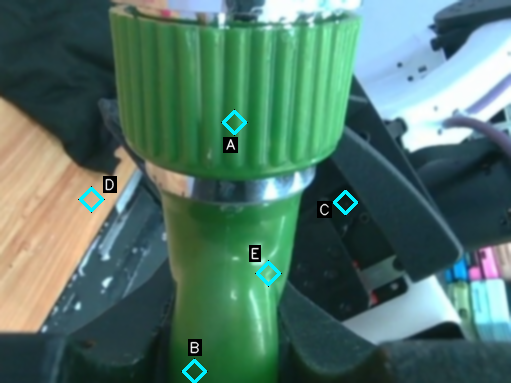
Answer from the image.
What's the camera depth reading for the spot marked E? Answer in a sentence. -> I'd say 8.4 cm.
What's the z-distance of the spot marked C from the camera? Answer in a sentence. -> The camera is 21.5 cm from the spot marked C.
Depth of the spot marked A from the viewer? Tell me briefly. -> Close to 7.0 cm.
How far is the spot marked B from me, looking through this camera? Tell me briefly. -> Estimated at 8.0 cm.
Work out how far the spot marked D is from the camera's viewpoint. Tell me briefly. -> 49.0 cm from the camera.
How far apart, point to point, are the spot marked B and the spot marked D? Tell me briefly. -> roughly 44.2 cm
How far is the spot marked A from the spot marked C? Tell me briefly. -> 15.3 cm
